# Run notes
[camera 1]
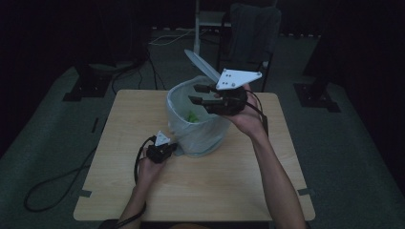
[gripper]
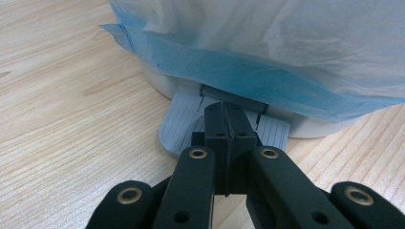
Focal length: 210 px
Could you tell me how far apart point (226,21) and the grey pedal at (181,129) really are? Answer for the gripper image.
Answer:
about 0.053 m
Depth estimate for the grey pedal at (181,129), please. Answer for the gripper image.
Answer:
about 0.100 m
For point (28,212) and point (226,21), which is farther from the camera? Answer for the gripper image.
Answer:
point (28,212)
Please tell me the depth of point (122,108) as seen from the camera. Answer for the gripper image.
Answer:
about 0.136 m
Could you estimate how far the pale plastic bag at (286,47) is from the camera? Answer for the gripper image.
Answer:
about 0.068 m
